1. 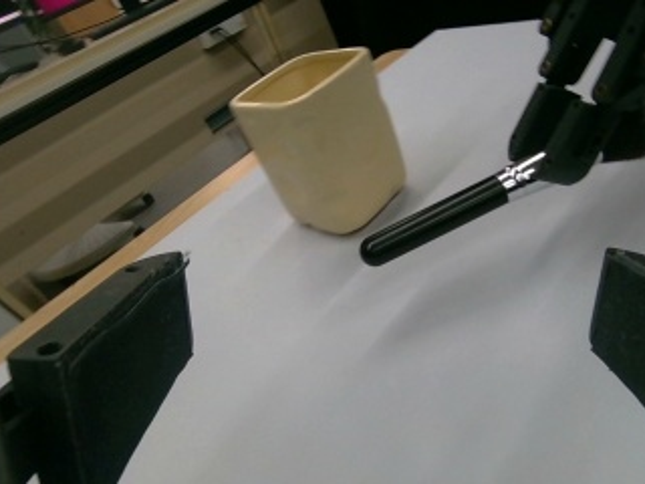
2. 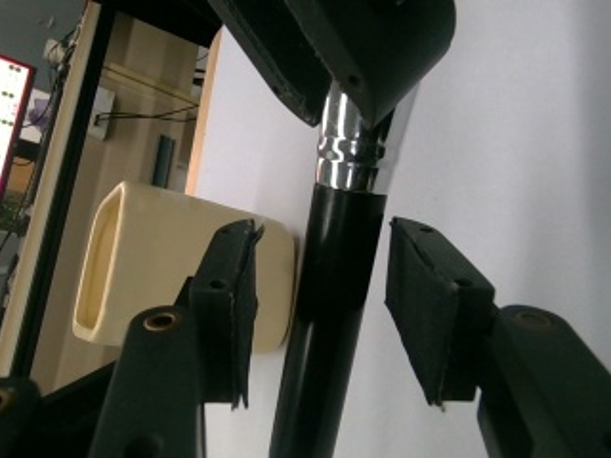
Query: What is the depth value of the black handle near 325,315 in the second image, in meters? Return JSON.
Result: {"result_m": 0.094}
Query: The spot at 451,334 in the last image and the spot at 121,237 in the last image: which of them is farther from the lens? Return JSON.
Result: {"result": "spot at 121,237 in the last image"}
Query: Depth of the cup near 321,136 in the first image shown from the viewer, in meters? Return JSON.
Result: {"result_m": 0.275}
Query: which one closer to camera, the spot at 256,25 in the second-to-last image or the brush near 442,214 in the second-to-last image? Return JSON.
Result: {"result": "brush near 442,214 in the second-to-last image"}
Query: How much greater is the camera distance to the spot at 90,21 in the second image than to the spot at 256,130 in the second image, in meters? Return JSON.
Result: {"result_m": 0.842}
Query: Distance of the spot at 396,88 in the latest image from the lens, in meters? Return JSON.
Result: {"result_m": 0.074}
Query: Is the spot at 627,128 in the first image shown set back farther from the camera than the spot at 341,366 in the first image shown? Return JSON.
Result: {"result": false}
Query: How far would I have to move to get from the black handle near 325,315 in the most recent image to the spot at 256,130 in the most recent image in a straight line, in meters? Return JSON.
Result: {"result_m": 0.286}
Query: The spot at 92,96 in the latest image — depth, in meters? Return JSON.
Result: {"result_m": 1.073}
